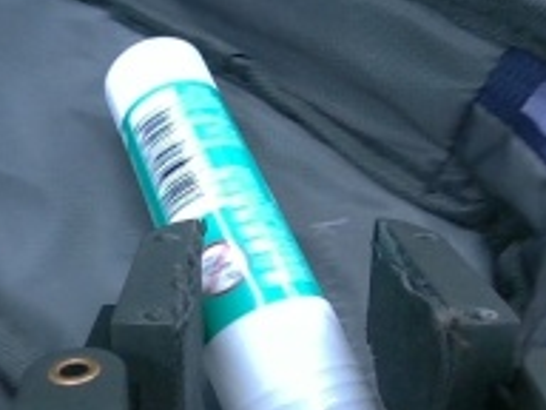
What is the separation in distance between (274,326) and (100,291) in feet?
0.177

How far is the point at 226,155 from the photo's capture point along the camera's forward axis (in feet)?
0.353

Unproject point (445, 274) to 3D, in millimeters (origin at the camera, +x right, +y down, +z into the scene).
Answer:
(22, 9, 82)

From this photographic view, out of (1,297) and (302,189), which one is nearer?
(1,297)

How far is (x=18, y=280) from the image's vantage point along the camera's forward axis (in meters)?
0.128

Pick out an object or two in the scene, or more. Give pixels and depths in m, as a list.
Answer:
- glue stick (228, 197): 0.100 m

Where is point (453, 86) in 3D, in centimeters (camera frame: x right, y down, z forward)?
(4.0, -2.6, 14.1)

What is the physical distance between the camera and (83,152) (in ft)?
0.498

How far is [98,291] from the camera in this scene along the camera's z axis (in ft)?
0.423

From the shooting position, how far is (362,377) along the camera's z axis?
90 mm

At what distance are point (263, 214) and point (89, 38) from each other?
10.1 centimetres

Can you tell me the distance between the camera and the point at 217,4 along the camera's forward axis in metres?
0.166

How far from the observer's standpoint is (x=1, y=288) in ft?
0.415

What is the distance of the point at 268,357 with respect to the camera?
0.088 metres

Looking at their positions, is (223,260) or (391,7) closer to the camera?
(223,260)

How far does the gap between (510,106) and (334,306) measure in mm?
56

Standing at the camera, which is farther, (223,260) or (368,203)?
(368,203)

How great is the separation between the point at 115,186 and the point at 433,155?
77 millimetres
